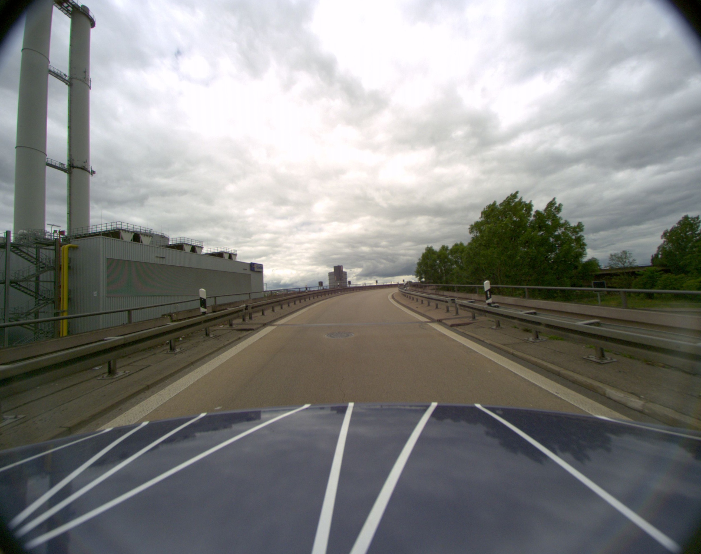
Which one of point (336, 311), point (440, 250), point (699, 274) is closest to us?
point (336, 311)

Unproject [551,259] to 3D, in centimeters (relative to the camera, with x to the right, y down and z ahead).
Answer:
(908, -95, 1120)

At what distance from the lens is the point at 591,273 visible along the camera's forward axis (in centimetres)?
1220

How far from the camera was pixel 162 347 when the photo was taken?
4575 mm

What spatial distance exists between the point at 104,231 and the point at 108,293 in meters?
10.4

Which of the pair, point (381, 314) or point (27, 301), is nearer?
point (381, 314)

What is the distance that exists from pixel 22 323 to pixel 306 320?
42.1 m

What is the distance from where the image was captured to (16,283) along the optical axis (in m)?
28.2

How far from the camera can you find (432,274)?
28502mm

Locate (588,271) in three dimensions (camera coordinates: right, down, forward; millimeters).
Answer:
(11807, -387, 12297)

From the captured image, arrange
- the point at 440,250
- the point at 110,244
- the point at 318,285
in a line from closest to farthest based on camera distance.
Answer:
the point at 318,285 < the point at 440,250 < the point at 110,244

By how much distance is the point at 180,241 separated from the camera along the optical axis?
44.1 metres

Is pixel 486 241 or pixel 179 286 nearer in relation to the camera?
pixel 486 241

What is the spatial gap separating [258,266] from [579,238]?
61.9 meters

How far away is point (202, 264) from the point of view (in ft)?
152

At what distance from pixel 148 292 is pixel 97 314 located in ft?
20.6

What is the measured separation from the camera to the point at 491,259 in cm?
1099

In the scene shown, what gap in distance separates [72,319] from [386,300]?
40.6m

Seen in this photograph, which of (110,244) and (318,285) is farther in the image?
(110,244)

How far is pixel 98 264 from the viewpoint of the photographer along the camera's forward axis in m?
31.0

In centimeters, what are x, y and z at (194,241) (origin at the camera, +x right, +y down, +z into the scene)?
(-2984, -718, 4652)

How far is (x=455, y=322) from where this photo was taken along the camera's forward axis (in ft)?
28.7

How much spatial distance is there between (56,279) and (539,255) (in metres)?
52.2
